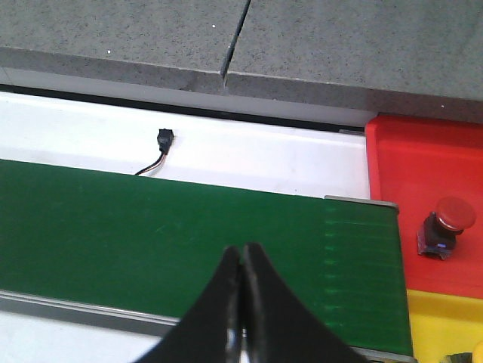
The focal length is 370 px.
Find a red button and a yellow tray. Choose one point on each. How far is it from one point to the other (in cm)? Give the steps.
Red button: at (455, 213), depth ~ 37.4 cm
Yellow tray: at (447, 321), depth ~ 37.6 cm
Difference in the image plane ~ 10.9 cm
Depth difference = 37.6 - 37.4 = 0.2 cm
Straight-line distance = sqrt(difference in the image plane**2 + depth difference**2) = sqrt(10.9**2 + 0.2**2) = 10.9 cm
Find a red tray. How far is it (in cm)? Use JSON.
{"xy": [423, 160], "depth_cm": 50.4}
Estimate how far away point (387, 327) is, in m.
0.315
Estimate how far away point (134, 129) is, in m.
0.550
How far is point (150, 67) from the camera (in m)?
0.508
